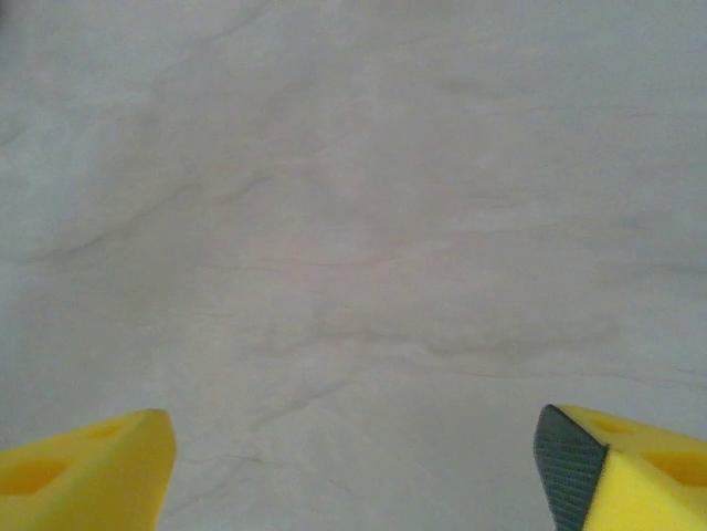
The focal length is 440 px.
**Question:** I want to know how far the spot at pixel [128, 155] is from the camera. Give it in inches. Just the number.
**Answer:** 13.0

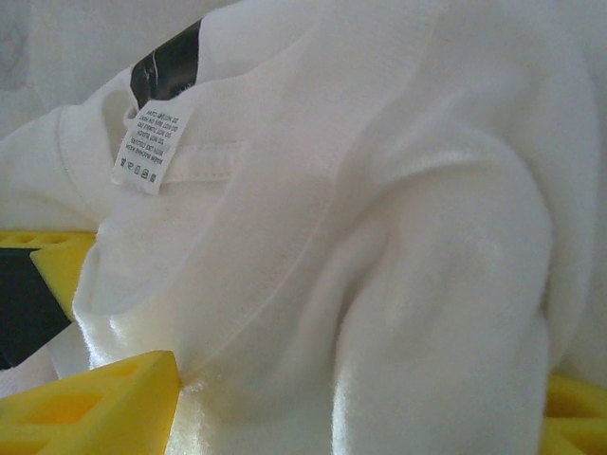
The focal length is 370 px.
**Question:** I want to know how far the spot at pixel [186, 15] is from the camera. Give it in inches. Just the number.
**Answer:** 6.2

